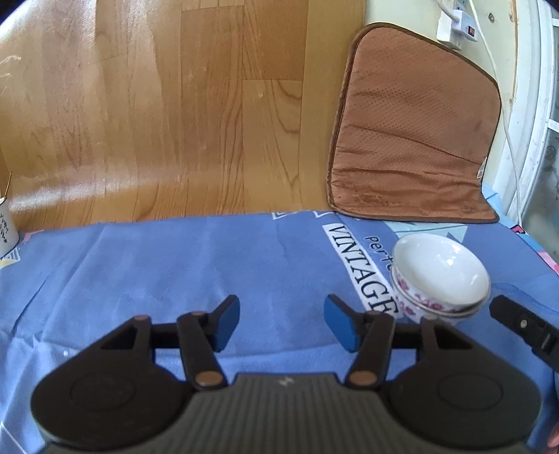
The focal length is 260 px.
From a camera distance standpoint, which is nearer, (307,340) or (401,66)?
(307,340)

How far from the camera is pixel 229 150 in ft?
1.249

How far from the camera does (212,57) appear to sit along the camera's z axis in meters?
0.290

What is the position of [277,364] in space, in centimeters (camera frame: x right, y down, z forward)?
(-0.6, 9.1, 17.4)

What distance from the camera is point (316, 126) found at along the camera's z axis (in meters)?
0.378

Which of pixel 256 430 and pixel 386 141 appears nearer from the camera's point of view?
pixel 256 430

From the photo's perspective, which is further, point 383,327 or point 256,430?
point 383,327

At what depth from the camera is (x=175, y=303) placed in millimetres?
219

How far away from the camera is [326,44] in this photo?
0.297 metres

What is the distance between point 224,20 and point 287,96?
0.153 meters

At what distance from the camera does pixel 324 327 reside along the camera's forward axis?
0.672 ft

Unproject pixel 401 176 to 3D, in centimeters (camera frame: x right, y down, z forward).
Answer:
(20.2, -11.0, 41.6)

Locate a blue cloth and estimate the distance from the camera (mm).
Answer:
(175,265), 265 mm

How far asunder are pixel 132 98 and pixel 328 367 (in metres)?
0.425

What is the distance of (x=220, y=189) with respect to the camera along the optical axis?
39.0 centimetres

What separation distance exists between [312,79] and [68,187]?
46.0 cm

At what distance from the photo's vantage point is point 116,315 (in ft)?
0.653

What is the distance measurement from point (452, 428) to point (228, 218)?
13.63 inches
